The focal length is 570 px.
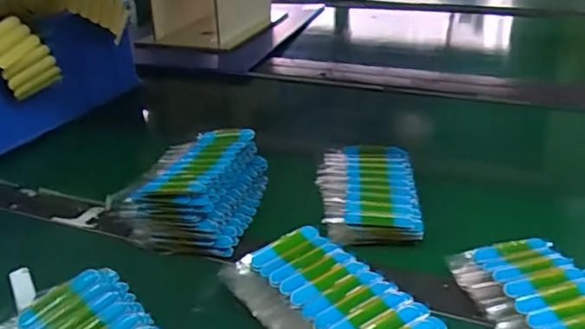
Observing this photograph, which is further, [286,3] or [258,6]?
[286,3]

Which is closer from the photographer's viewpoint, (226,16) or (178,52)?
(226,16)

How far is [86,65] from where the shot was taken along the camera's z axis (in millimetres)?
791

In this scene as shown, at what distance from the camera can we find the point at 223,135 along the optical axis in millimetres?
618

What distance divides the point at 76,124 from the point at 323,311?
0.501 metres

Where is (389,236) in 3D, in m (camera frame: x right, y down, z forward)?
(0.088, 0.065, 0.518)

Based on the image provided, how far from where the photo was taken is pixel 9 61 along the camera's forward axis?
0.662m

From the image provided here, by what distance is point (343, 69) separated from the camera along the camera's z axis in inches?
36.06

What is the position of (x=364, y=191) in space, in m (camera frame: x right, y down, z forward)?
(0.070, 0.026, 0.551)

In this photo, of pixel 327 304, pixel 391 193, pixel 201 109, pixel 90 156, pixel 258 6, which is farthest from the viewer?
pixel 201 109

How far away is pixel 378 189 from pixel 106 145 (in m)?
0.422

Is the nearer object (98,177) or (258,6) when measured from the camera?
(98,177)

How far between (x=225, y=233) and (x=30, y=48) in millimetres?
363

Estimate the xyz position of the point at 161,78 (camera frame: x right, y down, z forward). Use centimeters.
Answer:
(-27.5, -18.1, 120.0)

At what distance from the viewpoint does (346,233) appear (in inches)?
20.69

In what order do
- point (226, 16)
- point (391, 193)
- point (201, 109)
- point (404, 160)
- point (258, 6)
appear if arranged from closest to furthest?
point (391, 193)
point (404, 160)
point (226, 16)
point (258, 6)
point (201, 109)

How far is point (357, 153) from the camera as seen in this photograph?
0.629 metres

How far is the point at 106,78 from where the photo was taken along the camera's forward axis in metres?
0.837

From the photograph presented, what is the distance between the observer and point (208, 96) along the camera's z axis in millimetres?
1299

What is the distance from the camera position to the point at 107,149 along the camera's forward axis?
0.799 m

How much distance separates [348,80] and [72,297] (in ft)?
1.891

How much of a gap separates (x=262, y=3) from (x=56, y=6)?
491 millimetres

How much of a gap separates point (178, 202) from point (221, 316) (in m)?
0.113
